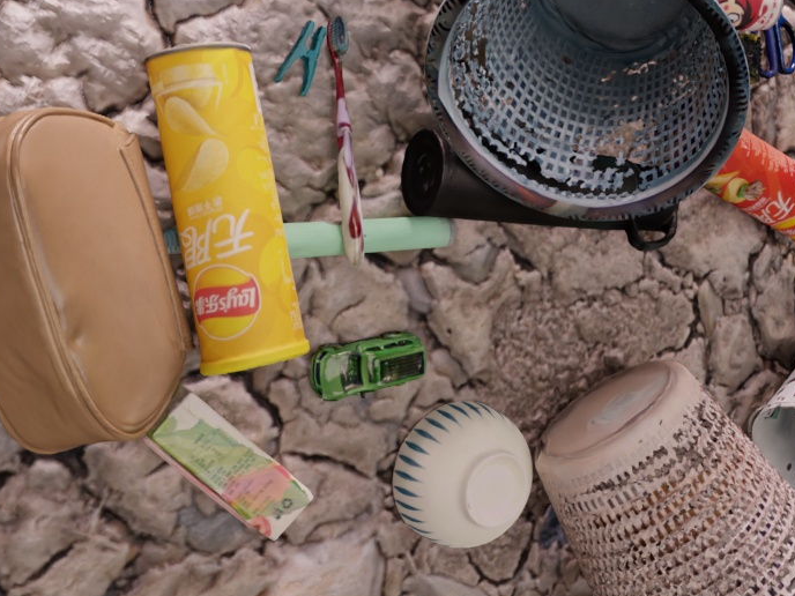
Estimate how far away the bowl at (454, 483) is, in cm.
85.3
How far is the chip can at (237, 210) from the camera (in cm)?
70.7
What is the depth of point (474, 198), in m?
0.838
